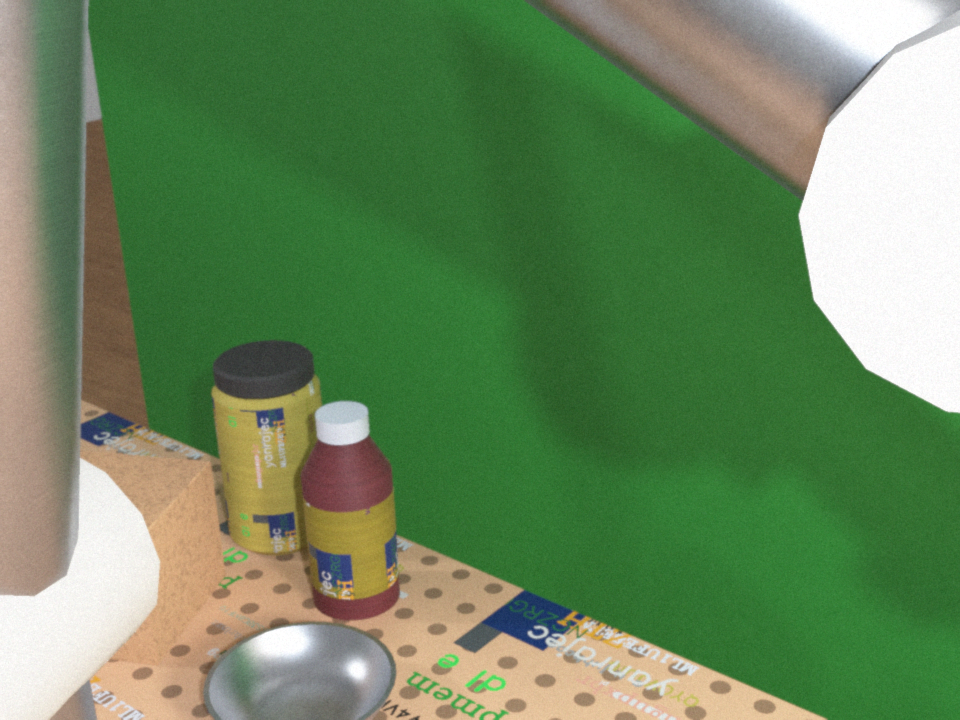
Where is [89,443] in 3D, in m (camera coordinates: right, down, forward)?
(-0.301, 0.064, 0.967)

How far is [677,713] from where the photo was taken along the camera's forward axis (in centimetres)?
65.7

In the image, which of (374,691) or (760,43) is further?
(374,691)

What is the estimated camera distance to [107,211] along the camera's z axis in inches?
174.26

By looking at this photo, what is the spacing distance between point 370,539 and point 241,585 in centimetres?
10.8

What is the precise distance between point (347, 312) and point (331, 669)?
0.383 metres

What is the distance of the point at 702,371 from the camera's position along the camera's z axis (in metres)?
0.804

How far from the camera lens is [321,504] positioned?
714 millimetres

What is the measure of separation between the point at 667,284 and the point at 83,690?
0.449m

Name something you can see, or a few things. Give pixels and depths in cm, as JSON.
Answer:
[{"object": "bottle", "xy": [350, 517], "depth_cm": 71.4}]

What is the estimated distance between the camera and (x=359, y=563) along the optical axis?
0.727 m

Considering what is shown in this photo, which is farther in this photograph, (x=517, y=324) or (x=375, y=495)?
(x=517, y=324)

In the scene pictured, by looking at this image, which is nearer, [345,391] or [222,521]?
[222,521]

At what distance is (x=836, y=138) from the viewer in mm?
293

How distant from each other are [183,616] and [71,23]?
0.445 meters

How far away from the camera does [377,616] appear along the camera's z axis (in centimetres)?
74.5

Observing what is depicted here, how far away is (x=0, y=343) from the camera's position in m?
0.394

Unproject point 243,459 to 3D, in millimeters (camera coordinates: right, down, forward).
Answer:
(-147, 62, 779)
